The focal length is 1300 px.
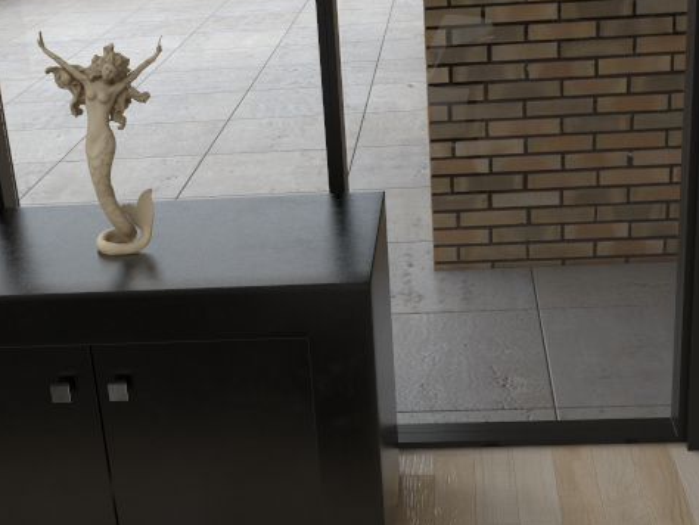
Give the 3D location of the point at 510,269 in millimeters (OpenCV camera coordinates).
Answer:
(406, 19, 3291)

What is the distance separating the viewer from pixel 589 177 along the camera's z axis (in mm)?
3201

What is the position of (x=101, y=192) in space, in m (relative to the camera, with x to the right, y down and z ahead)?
(-0.52, -0.14, 2.72)

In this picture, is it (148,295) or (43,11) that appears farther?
(43,11)

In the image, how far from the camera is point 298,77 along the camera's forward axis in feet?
10.4

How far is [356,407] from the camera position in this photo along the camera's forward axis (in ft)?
8.45

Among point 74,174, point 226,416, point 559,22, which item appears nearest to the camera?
point 226,416

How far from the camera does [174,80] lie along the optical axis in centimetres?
319

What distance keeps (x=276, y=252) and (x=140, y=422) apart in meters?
0.46

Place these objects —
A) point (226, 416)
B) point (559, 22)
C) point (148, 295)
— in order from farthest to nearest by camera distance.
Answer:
point (559, 22) → point (226, 416) → point (148, 295)

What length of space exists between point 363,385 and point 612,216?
0.98 meters

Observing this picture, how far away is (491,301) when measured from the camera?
3.32 metres

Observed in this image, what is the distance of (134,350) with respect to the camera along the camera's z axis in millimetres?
2663

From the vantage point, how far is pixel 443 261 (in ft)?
10.8

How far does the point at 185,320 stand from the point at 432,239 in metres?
0.93

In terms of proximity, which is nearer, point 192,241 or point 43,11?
point 192,241

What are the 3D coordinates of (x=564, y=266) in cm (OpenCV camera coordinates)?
(54, 1, 328)

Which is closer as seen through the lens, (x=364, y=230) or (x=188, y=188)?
(x=364, y=230)

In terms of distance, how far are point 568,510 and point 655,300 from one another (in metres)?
0.60

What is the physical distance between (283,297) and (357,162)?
80 centimetres

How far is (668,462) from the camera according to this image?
3261 millimetres

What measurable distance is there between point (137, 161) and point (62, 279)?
709 mm

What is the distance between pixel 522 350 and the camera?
336cm
